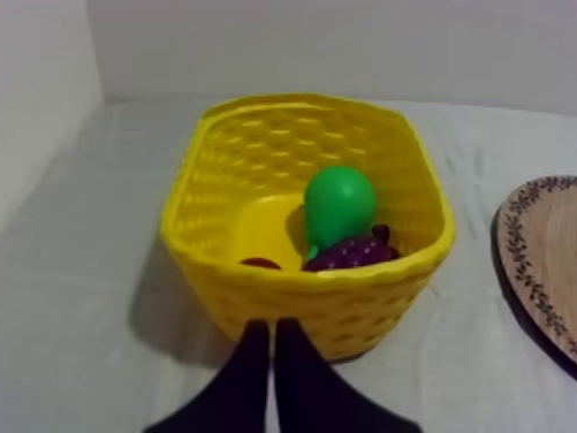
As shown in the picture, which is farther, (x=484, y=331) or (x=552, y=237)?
(x=552, y=237)

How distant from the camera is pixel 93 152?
54.9 cm

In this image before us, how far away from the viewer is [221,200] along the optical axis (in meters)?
0.387

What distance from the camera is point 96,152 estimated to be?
1.800 feet

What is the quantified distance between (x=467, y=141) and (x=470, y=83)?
0.142 meters

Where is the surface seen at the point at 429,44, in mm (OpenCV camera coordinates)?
(211, -255, 605)

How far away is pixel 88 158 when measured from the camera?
0.538 meters

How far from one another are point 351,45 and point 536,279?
0.423 metres

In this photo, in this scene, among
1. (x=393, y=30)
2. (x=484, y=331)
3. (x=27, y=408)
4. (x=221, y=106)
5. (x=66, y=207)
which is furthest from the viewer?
(x=393, y=30)

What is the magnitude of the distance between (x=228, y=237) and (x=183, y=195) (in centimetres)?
9.5

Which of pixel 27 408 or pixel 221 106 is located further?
pixel 221 106

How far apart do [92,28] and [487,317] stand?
2.143 feet

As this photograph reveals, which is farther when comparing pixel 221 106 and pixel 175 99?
pixel 175 99

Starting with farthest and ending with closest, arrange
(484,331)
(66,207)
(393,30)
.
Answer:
(393,30)
(66,207)
(484,331)

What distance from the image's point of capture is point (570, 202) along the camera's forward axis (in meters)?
0.437

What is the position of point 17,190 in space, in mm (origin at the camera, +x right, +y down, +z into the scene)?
(-317, -31, 453)

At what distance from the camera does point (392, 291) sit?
0.250m

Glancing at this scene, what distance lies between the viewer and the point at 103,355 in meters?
0.307

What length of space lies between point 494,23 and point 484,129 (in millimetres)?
170

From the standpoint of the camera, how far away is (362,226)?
0.363 m

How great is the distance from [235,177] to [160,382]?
0.199 m

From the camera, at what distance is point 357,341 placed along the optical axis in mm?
285

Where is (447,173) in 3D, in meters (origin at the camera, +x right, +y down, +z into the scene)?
(0.188, -0.051, 0.501)
